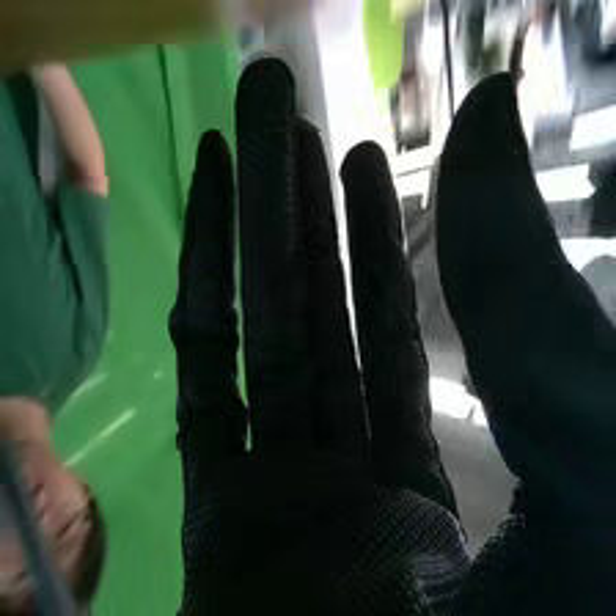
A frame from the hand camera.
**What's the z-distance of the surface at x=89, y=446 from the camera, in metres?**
1.054 m

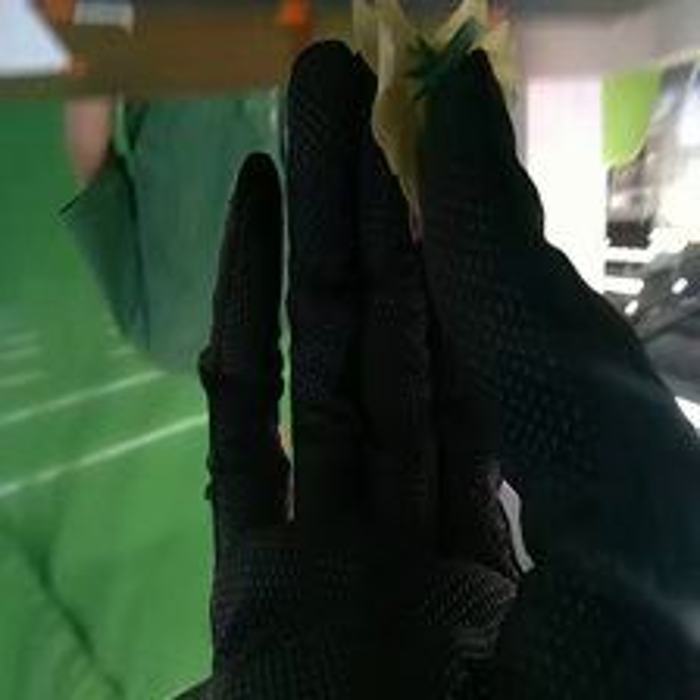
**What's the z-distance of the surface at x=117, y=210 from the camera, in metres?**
0.605 m

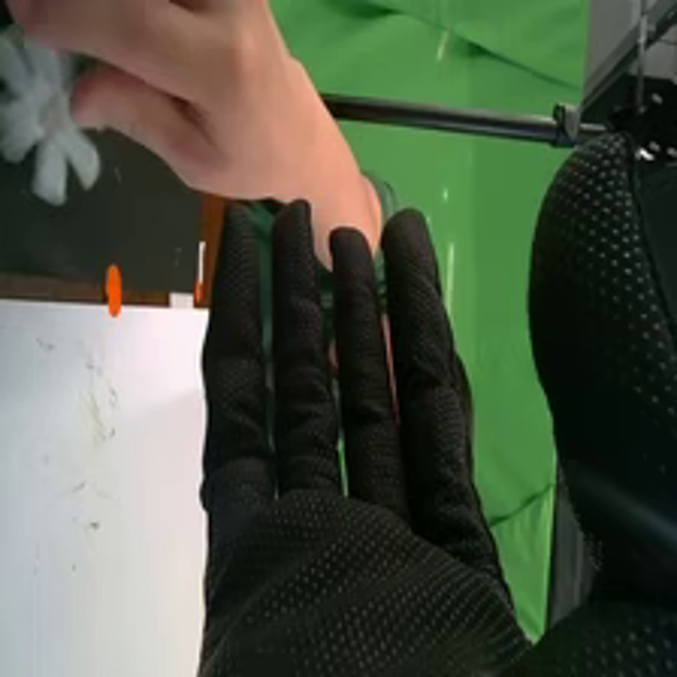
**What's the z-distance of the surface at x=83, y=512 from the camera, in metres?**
0.211 m

